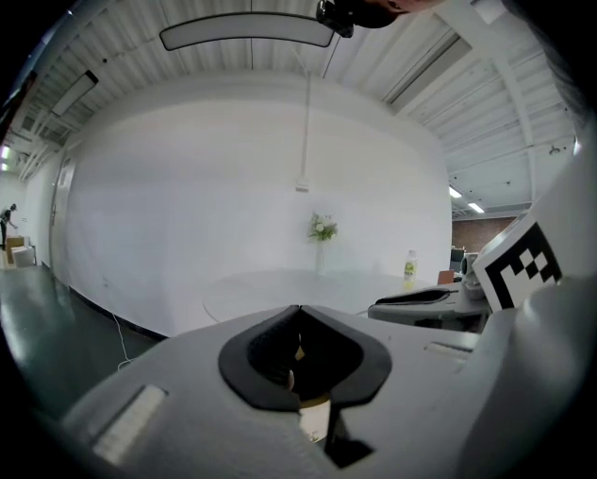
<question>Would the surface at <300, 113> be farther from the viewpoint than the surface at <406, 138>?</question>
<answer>No</answer>
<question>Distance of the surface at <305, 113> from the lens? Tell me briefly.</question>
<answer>Its depth is about 0.923 m.</answer>
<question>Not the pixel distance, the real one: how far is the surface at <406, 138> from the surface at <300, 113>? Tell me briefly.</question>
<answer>About 1.193 m apart.</answer>
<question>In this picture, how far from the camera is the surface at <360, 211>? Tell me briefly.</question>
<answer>The camera is 1.002 m from the surface at <360, 211>.</answer>
